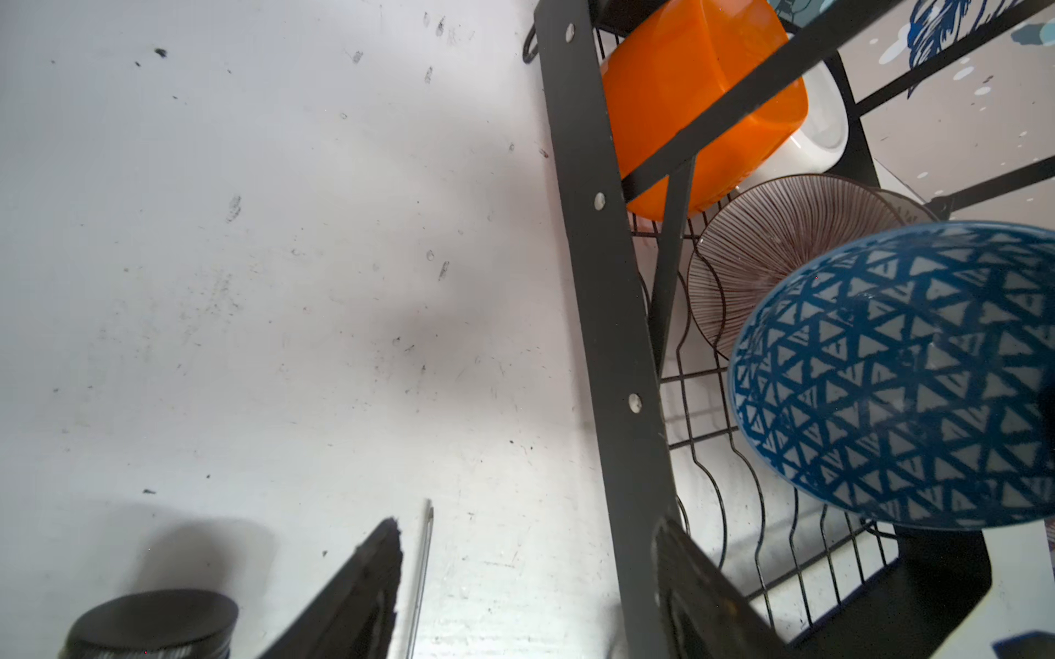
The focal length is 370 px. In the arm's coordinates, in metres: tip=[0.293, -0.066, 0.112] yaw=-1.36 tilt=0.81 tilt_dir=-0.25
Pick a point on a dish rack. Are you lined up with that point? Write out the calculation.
Dish rack: pixel (657, 369)
Where the gripper would land, going straight down: (433, 480)
Error right in the picture ≈ 0.078 m
Error up in the picture ≈ 0.047 m
Picture right, in the arm's axes = (cos(yaw), sin(yaw)) = (cos(-1.36), sin(-1.36)) = (0.209, -0.978)
Picture up, in the arm's axes = (-sin(yaw), cos(yaw)) = (0.978, 0.209)
Move = error right * picture right + error up * picture up = 0.078 * (0.209, -0.978) + 0.047 * (0.978, 0.209) = (0.062, -0.066) m
New position = tip + move = (0.293, -0.066) + (0.062, -0.066) = (0.355, -0.132) m
Distance to move = sqrt(0.062^2 + (-0.066)^2) = 0.091 m
Lined up (within 0.02 m)? 0.091 >= 0.02, so no
